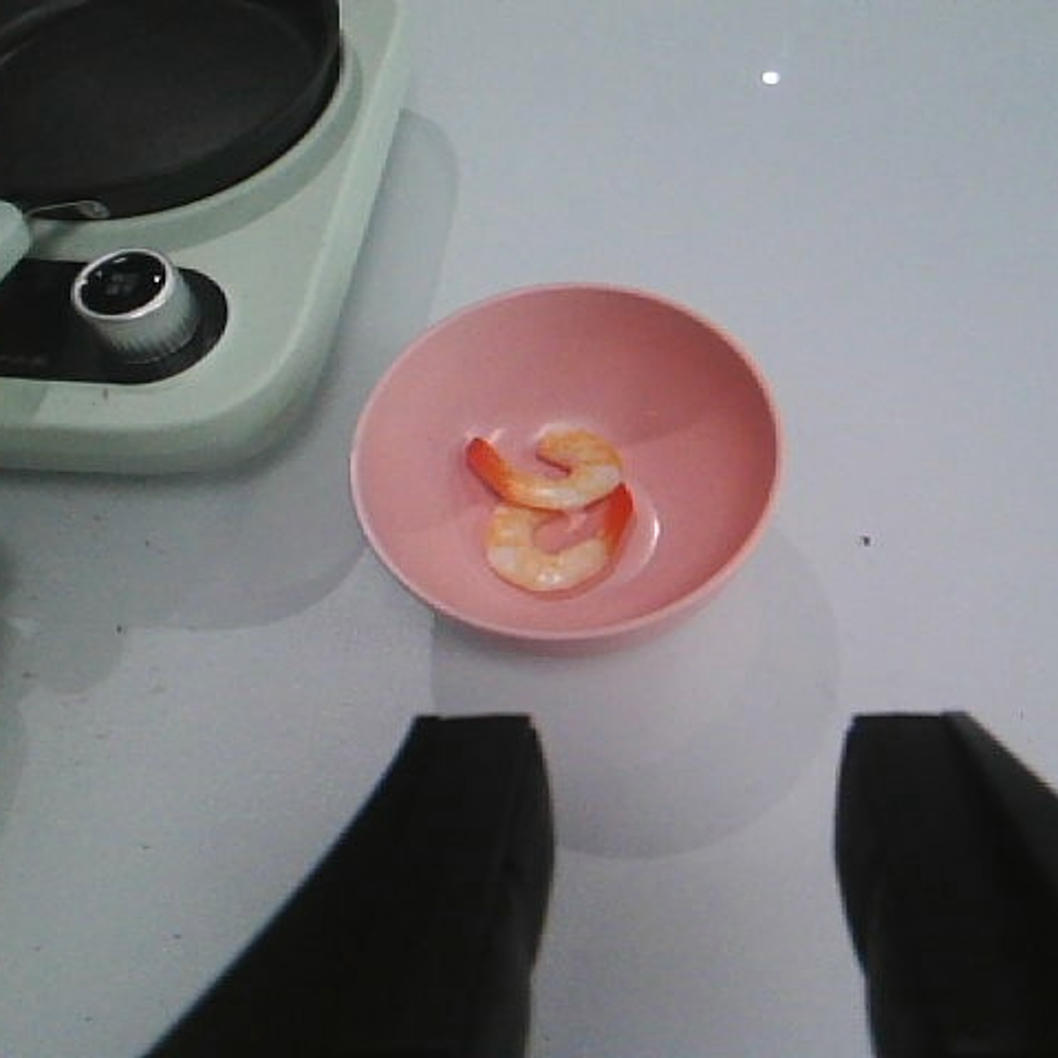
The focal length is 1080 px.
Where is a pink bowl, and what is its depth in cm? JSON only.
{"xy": [613, 362], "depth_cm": 38.4}
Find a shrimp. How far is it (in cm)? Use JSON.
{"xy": [530, 567], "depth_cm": 36.8}
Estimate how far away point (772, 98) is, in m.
0.52
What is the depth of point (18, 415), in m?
0.34
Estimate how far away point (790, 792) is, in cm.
34.0
